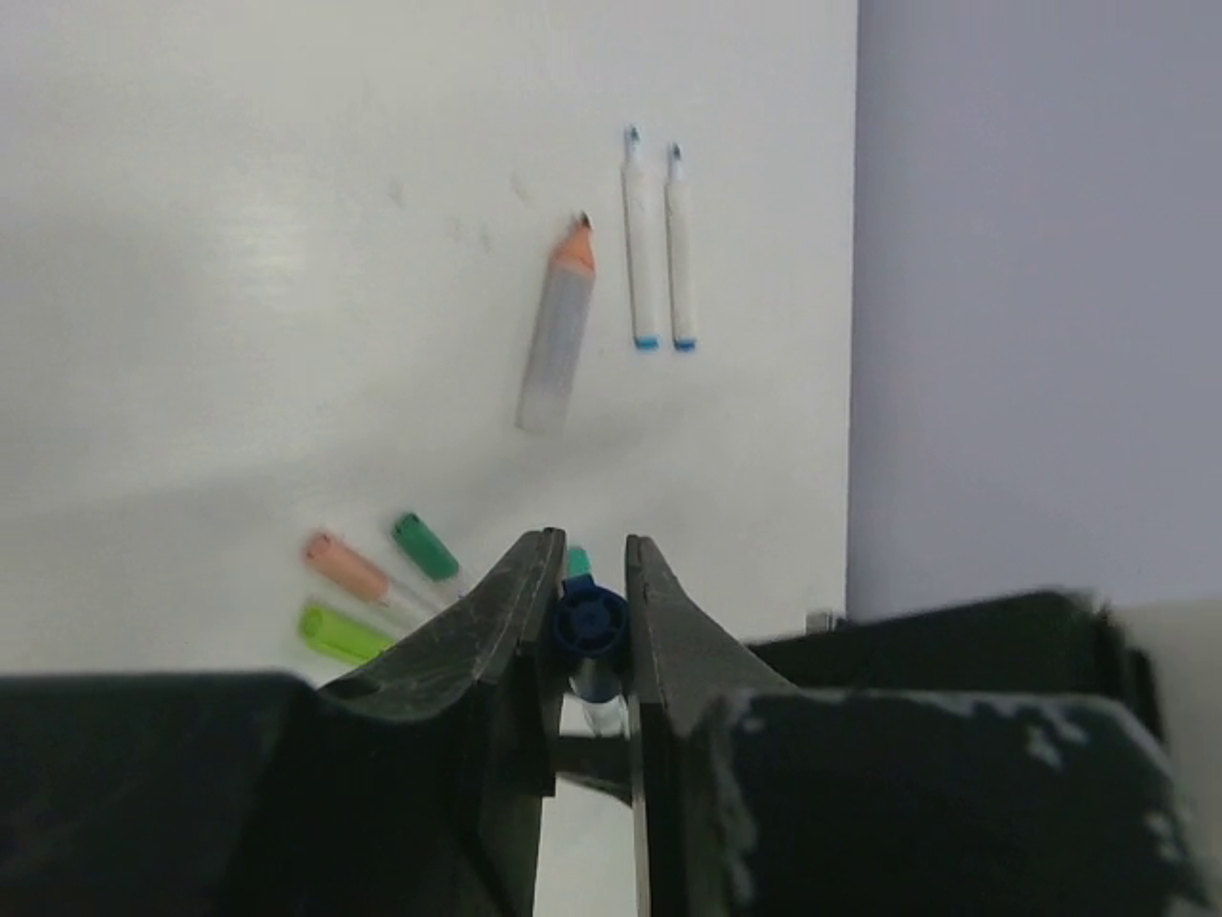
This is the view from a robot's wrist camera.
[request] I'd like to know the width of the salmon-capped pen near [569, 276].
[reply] 2.1 cm.
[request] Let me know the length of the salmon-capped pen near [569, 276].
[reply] 10.3 cm.
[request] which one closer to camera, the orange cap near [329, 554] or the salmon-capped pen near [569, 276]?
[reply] The orange cap.
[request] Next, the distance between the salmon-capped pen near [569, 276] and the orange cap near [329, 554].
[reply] 16.1 cm.
